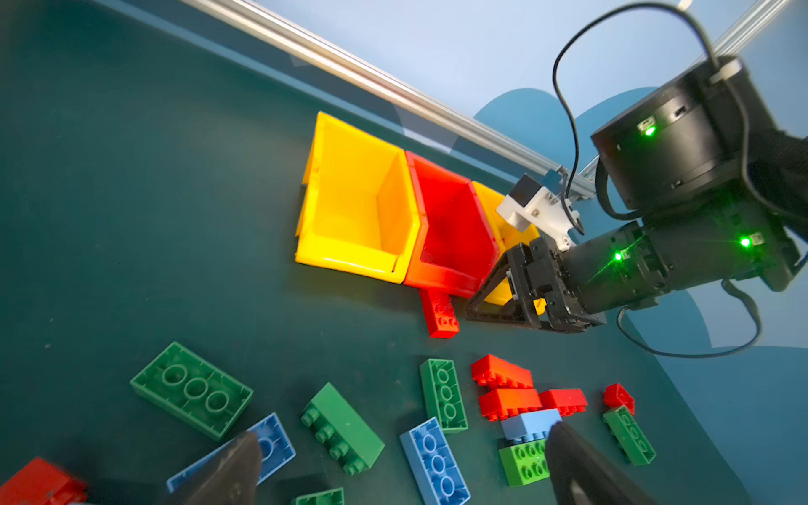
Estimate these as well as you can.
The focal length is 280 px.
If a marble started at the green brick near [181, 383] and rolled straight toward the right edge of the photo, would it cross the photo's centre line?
yes
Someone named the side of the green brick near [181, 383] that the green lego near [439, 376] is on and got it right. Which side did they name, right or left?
right
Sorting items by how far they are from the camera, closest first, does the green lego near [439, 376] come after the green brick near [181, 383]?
yes
